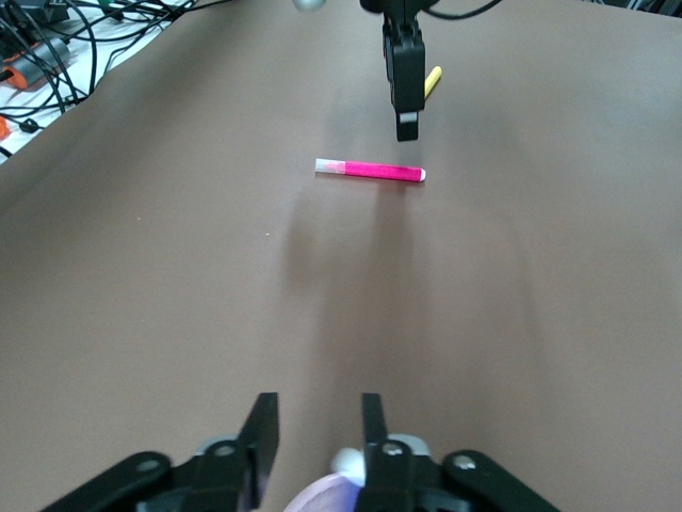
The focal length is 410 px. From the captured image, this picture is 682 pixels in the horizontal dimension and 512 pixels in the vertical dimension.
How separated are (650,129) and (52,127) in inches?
32.99

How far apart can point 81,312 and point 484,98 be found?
0.609m

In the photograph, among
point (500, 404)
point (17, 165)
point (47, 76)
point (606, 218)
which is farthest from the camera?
point (47, 76)

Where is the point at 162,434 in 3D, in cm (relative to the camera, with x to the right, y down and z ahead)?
(-12.7, 12.2, 28.6)

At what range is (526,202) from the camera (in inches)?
19.34

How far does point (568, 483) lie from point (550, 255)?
22.8 cm

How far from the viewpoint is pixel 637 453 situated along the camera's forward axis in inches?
12.25

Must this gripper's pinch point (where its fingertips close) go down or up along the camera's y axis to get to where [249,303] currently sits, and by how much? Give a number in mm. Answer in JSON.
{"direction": "up", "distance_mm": 25}

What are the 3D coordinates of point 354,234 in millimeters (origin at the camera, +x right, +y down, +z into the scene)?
(10, -27, 429)

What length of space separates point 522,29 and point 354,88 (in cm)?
47.2

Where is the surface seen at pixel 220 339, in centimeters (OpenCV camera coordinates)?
(-10.2, 6.5, 33.8)

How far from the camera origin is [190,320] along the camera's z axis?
1.134 feet

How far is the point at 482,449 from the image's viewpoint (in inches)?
11.87

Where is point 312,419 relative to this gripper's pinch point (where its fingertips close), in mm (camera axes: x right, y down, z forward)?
(-13, 55, 140)

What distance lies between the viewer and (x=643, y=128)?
24.97 inches

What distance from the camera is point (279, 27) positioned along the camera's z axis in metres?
0.736

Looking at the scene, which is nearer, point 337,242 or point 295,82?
point 337,242

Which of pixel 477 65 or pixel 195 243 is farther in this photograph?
pixel 477 65

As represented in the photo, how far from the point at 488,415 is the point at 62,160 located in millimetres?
504

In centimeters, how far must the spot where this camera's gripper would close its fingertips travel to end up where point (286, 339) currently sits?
18.4

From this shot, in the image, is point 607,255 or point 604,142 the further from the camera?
point 604,142

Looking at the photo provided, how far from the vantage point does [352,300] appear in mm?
376

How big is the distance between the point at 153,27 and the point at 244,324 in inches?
23.73

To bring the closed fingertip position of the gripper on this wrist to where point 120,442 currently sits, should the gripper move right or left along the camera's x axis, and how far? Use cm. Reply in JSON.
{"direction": "left", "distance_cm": 14.3}

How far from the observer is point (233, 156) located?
49.1 centimetres

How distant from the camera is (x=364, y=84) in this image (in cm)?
63.3

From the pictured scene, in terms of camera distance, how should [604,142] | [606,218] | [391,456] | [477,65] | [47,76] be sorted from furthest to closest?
[477,65], [604,142], [47,76], [606,218], [391,456]
